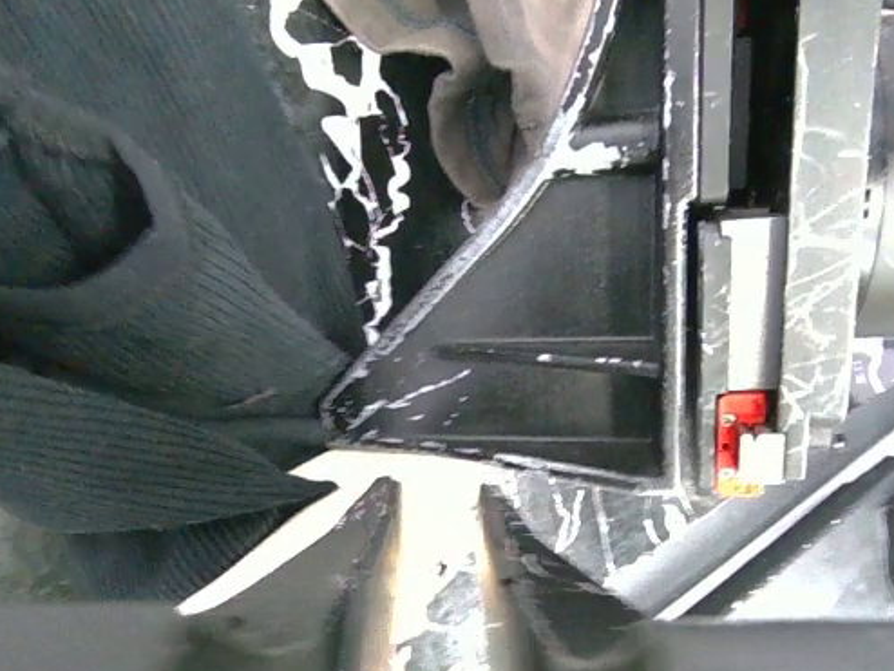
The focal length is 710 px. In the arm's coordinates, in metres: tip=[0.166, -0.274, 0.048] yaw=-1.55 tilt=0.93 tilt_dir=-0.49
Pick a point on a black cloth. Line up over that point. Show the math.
Black cloth: at (38, 207)
Going straight down, the gripper lands at: (357, 474)
Error right in the image ≈ -0.071 m
Error up in the image ≈ 0.056 m
Image right, in the arm's axes = (cos(yaw), sin(yaw)) = (cos(-1.55), sin(-1.55)) = (0.021, -1.000)
Image up, in the arm's axes = (-sin(yaw), cos(yaw)) = (1.000, 0.021)
Move = error right × image right + error up × image up = -0.071 × (0.021, -1.000) + 0.056 × (1.000, 0.021) = (0.055, 0.072) m
New position = tip + move = (0.166, -0.274) + (0.055, 0.072) = (0.221, -0.202) m
Length of the move = √(0.055² + 0.072²) = 0.091 m
Lined up already (within 0.02 m)? 0.091 ≥ 0.02, so no
